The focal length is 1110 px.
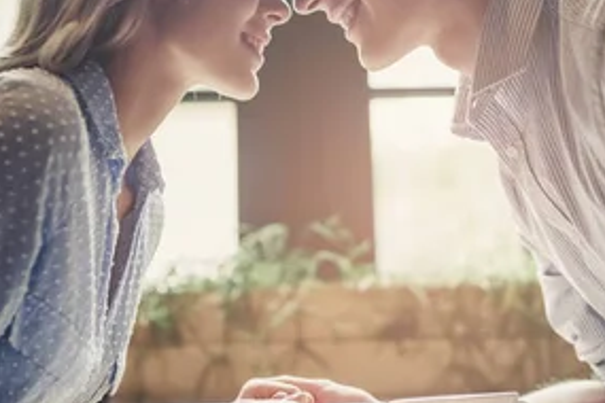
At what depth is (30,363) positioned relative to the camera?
101cm

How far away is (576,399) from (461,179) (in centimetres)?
72

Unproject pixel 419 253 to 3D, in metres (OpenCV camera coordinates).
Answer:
(0.21, 0.09, 2.01)

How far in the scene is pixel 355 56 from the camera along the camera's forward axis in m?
2.01

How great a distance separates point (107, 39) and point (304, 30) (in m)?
0.79

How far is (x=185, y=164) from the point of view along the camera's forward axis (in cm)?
203

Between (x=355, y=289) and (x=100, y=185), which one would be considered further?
(x=355, y=289)

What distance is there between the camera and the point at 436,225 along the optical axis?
2.02m

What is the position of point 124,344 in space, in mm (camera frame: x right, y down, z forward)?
(-211, 169, 1321)

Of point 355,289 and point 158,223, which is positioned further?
point 355,289

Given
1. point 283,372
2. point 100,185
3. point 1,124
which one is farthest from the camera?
point 283,372

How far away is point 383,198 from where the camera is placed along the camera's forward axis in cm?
201

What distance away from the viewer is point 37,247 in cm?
95

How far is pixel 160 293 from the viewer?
182cm

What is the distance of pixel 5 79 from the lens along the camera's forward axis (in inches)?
39.8

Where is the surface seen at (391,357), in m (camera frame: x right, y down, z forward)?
(0.15, 0.25, 1.82)

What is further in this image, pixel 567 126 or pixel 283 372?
pixel 283 372

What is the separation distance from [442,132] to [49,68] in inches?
39.5

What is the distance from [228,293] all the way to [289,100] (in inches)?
15.4

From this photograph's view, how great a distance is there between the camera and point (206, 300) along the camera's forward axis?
1823mm

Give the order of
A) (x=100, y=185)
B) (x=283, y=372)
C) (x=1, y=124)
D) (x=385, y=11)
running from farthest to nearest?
(x=283, y=372) > (x=385, y=11) > (x=100, y=185) > (x=1, y=124)

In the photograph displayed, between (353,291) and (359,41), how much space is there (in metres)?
0.48

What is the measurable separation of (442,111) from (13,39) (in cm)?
99
